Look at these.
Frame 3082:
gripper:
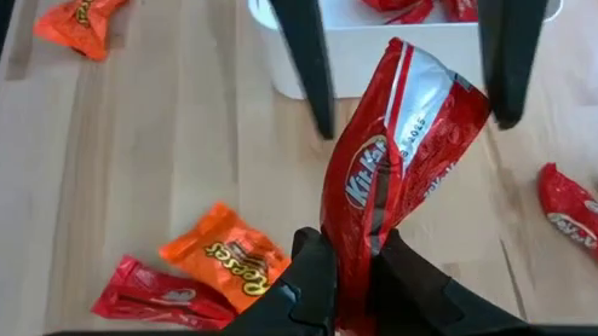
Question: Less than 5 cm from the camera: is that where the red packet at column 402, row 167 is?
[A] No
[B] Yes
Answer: [A] No

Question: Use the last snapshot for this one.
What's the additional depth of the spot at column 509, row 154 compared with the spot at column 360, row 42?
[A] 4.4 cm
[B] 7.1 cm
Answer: [A] 4.4 cm

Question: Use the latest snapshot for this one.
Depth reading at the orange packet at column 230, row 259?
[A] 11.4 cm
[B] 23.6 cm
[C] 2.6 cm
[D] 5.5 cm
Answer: [B] 23.6 cm

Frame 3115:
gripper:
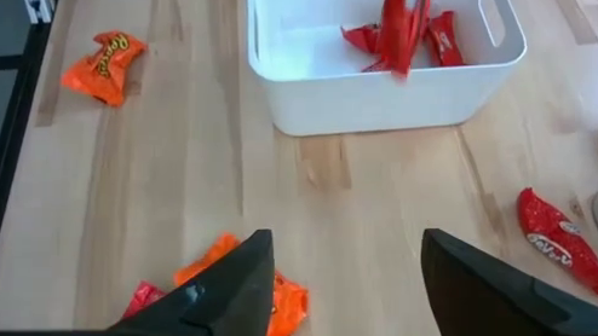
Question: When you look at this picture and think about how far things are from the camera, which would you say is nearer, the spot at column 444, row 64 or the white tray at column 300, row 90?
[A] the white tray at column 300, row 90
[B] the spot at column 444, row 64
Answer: [A] the white tray at column 300, row 90

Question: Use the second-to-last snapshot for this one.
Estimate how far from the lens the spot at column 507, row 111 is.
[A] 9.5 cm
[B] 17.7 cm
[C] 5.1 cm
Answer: [A] 9.5 cm

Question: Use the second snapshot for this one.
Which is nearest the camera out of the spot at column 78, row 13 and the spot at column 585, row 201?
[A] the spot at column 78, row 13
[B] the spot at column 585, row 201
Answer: [B] the spot at column 585, row 201

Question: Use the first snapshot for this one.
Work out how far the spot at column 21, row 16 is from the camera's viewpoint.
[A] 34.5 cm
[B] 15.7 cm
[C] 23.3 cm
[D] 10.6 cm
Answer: [A] 34.5 cm

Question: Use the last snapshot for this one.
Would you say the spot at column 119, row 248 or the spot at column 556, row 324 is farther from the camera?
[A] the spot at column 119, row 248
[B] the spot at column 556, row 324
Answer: [A] the spot at column 119, row 248

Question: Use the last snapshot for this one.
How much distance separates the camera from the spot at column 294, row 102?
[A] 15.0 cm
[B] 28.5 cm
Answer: [B] 28.5 cm

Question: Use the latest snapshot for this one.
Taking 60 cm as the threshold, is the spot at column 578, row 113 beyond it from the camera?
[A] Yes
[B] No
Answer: [B] No

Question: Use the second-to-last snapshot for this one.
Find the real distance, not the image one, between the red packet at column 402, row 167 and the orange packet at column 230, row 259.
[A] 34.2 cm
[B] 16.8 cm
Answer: [B] 16.8 cm

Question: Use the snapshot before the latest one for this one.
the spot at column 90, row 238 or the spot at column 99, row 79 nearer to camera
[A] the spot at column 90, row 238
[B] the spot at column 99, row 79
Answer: [A] the spot at column 90, row 238

